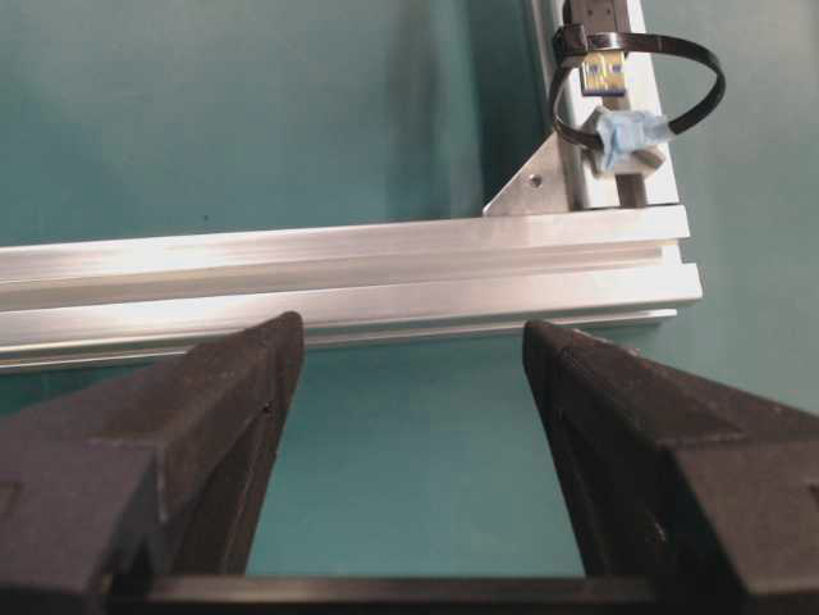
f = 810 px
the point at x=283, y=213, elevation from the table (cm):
0
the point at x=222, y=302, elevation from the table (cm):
3
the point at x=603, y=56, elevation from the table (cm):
8
